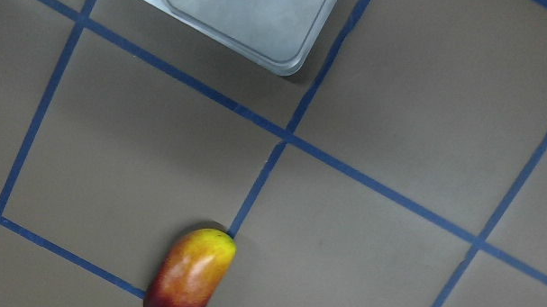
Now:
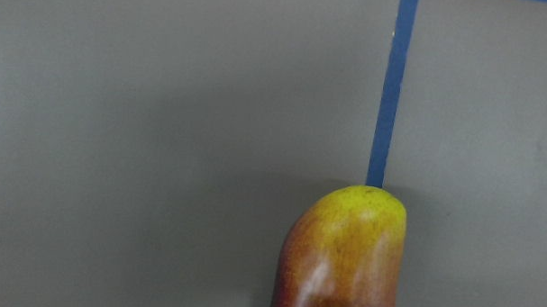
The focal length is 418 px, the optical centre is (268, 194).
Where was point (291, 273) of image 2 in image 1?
[168, 260]
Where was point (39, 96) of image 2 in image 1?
[77, 124]
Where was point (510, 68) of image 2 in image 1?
[318, 199]
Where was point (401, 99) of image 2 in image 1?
[260, 194]
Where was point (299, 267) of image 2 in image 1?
[172, 259]
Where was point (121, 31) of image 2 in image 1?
[131, 108]
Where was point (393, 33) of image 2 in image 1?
[266, 161]
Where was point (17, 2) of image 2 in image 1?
[83, 73]
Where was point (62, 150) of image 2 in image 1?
[80, 155]
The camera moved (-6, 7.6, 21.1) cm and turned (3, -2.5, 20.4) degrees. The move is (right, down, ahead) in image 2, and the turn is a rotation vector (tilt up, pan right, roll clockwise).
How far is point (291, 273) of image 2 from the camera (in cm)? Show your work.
Match in image 1: (168, 260)
Lens distortion: small
Corrected for the turn = (168, 260) rotated by (-3, 2.5, -20.4) degrees = (219, 309)
Shift in x = 219 - 291 = -72 px
Pixels from centre = 219 - 268 = -49 px
Depth = (focal length * move right - pixels from centre * move ahead) / shift = (418 * (-6) - (-49) * 21.1) / (-72) = (-2508 - (-1033.9)) / (-72) = -1474.1 / (-72) = 20.5 cm
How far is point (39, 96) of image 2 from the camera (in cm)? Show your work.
Match in image 1: (77, 124)
Lens distortion: small
Corrected for the turn = (77, 124) rotated by (-3, 2.5, -20.4) degrees = (91, 213)
Shift in y = 213 - 96 = 117 px
Pixels from centre = 213 - 194 = 19 px
Depth = (focal length * move down - pixels from centre * move ahead) / shift = (418 * 7.6 - 19 * 21.1) / 117 = (3176.8 - 400.9) / 117 = 2775.9 / 117 = 23.7 cm
